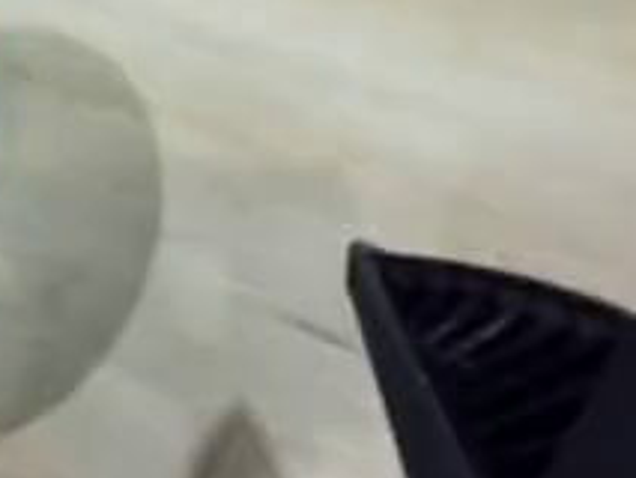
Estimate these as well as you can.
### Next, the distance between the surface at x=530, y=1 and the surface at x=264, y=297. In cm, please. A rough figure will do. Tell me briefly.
Approximately 16 cm.

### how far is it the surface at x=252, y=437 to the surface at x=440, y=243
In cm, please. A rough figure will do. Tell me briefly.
10 cm

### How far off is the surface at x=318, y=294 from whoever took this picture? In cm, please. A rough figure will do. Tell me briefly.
Approximately 42 cm.

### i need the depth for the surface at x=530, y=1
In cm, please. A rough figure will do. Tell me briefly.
The camera is 45 cm from the surface at x=530, y=1.

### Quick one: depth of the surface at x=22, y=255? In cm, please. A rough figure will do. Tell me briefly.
It's about 44 cm away.

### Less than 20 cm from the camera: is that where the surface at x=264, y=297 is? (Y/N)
N

